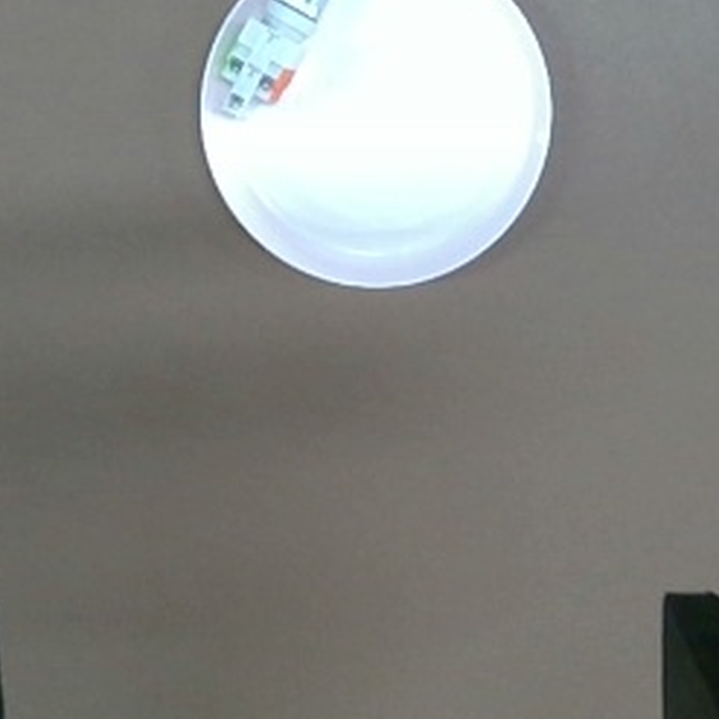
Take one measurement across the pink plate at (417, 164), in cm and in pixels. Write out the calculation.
Actual span: about 18.5 cm
Edges: (199, 112), (551, 112)
Span in the image = 551 - 199 = 352 px
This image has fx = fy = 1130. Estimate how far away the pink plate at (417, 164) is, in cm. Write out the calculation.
Depth = focal length * actual span / span in the image = 1130 * 18.5 / 352 = 59.4 cm
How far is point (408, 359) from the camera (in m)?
0.622
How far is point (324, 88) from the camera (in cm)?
60.3
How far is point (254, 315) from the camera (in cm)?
62.3
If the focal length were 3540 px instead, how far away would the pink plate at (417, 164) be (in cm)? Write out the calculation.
Depth = focal length * actual span / span in the image = 3540 * 18.5 / 352 = 186.1 cm
